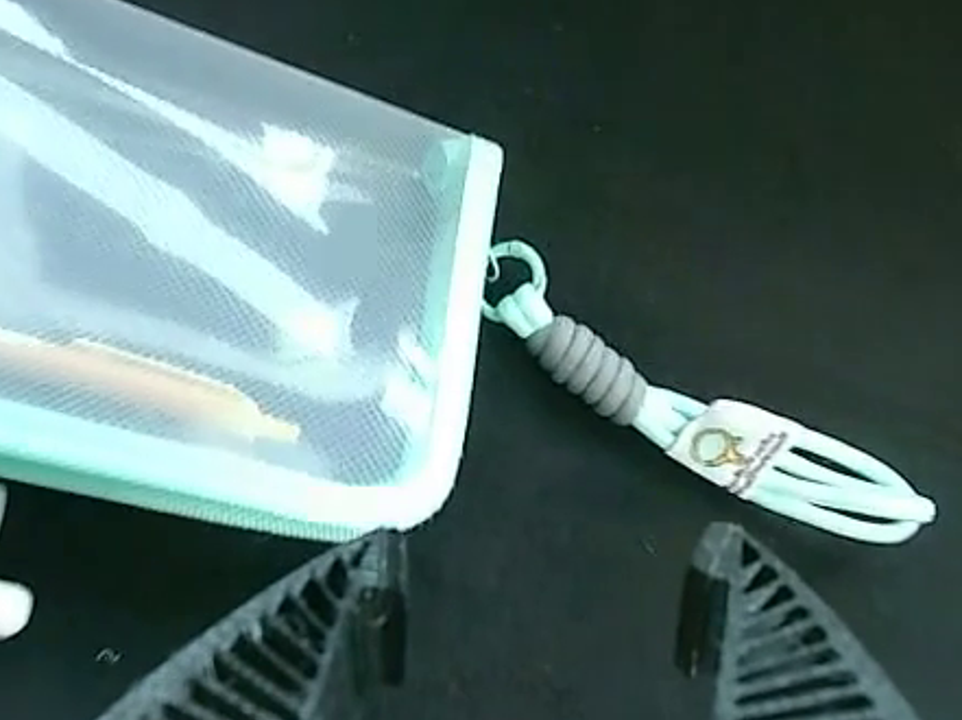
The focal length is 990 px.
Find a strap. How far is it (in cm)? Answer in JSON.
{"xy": [775, 450], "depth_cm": 28.2}
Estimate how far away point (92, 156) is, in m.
0.266
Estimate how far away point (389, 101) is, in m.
0.314
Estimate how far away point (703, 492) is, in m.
0.293
